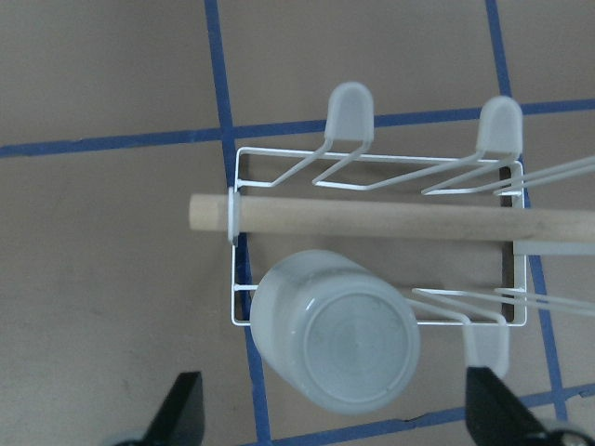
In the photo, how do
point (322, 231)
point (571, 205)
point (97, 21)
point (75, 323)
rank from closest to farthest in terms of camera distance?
point (322, 231), point (75, 323), point (97, 21), point (571, 205)

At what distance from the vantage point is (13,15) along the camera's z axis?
322 millimetres

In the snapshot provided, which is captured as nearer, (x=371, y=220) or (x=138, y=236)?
(x=371, y=220)

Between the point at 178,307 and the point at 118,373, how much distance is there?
0.204 feet

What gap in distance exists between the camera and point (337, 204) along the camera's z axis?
0.533 ft

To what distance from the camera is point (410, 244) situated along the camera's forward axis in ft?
1.12

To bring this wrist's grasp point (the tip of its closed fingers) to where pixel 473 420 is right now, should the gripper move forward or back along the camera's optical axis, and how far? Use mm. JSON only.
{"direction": "back", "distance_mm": 21}

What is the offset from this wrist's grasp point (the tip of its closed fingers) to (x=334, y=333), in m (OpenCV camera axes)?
(0.002, -0.015, 0.006)

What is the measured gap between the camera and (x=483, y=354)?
0.18 meters

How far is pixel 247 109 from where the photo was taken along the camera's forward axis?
335 millimetres

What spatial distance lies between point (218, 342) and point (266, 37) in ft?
0.78

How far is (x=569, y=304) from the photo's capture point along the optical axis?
0.35 meters

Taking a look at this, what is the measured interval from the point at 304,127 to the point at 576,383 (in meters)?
0.30

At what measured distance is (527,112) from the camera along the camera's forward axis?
1.187ft

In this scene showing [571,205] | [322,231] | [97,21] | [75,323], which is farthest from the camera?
[571,205]

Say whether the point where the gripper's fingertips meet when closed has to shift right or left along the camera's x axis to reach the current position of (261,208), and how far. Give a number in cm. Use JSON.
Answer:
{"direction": "left", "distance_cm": 2.5}

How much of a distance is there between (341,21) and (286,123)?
9.7 centimetres

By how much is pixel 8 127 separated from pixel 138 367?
0.20 m

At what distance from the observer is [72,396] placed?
0.30 m

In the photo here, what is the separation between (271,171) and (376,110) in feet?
0.32

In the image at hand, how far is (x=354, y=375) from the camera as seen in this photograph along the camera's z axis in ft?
0.55

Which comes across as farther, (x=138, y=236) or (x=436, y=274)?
(x=436, y=274)

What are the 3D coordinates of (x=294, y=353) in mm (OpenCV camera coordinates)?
(-2, 50, 164)

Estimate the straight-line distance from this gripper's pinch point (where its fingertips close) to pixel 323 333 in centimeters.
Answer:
1.7

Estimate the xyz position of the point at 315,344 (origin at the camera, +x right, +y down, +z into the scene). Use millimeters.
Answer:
(6, 46, 165)

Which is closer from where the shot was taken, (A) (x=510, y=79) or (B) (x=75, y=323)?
(B) (x=75, y=323)

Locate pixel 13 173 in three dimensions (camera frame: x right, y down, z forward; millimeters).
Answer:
(-207, -36, 312)
